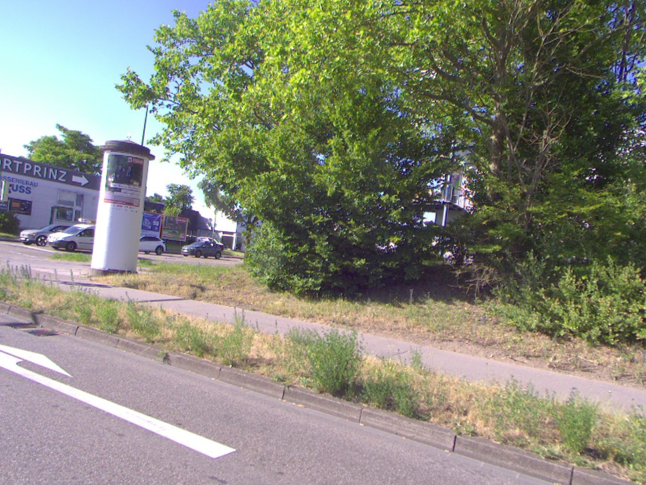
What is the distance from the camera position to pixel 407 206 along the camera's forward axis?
1088 centimetres

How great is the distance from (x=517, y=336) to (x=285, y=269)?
19.4 feet

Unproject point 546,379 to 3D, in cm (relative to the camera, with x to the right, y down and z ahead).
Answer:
(337, 198, 744)

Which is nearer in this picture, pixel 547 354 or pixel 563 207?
pixel 547 354

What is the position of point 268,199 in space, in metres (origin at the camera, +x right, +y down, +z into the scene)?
(-1.31, -0.97, 12.09)

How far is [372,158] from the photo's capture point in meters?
11.0

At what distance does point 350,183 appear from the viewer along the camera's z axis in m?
11.4

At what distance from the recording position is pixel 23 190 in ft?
148

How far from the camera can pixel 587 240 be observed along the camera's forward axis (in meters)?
9.49

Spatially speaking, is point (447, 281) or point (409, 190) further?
point (447, 281)

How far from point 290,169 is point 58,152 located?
69.4m

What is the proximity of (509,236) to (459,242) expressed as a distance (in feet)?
9.59

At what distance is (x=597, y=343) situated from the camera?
29.4 ft

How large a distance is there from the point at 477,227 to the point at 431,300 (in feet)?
6.11

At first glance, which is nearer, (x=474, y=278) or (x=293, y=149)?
(x=474, y=278)

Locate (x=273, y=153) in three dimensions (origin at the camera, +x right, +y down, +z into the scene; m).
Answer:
(-1.15, -2.00, 11.93)

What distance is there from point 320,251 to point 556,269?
490cm

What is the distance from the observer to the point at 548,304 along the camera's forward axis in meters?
9.54

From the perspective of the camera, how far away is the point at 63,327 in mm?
8004

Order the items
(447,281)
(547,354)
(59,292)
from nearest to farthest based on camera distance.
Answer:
(547,354) < (59,292) < (447,281)

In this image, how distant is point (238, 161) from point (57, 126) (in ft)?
228

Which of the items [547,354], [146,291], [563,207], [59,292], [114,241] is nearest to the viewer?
[547,354]

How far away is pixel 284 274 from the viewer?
12.5 meters
